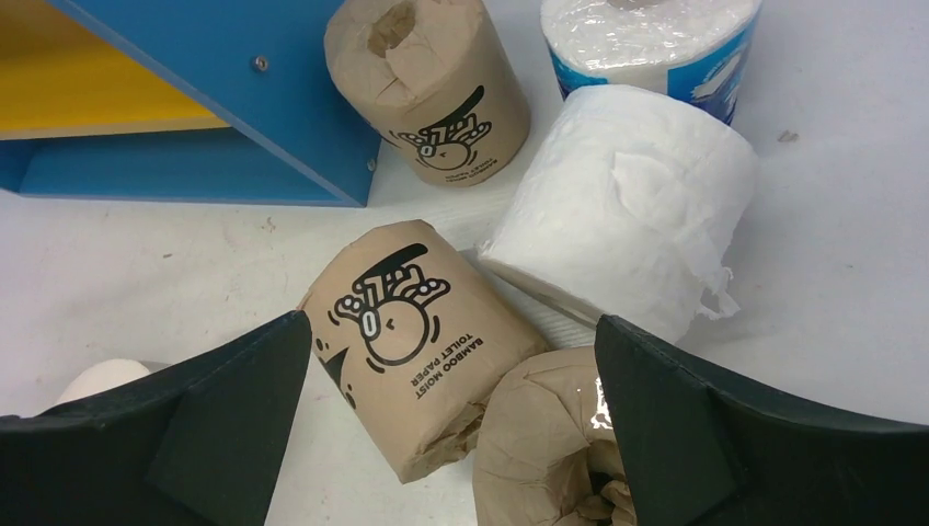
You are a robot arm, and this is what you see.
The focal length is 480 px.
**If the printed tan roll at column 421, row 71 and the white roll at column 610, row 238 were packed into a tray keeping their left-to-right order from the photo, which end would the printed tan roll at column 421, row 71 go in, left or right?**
left

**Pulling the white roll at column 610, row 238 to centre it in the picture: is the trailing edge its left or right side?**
right

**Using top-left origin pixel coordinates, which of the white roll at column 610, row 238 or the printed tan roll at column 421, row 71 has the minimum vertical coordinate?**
the printed tan roll

